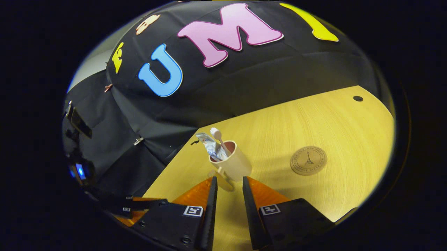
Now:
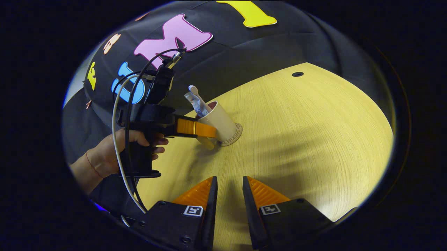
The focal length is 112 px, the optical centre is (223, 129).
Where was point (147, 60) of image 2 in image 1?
[194, 45]
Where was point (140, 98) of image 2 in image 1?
[173, 92]
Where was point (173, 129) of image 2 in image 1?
moved
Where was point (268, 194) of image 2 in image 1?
on the gripper
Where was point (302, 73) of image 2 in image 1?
[362, 98]
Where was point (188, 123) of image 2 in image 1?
moved
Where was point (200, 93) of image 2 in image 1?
[254, 99]
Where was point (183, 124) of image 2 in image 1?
moved
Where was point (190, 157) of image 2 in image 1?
hidden
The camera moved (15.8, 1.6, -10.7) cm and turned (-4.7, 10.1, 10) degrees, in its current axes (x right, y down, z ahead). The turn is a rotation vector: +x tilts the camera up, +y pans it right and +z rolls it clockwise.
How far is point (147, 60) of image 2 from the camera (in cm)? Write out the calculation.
Same point in image 1: (194, 45)
Lens distortion: too large to triangulate
Estimated depth ≈ 38.3 cm
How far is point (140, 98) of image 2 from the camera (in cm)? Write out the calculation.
Same point in image 1: (173, 92)
Lens distortion: too large to triangulate
Estimated depth ≈ 58.3 cm
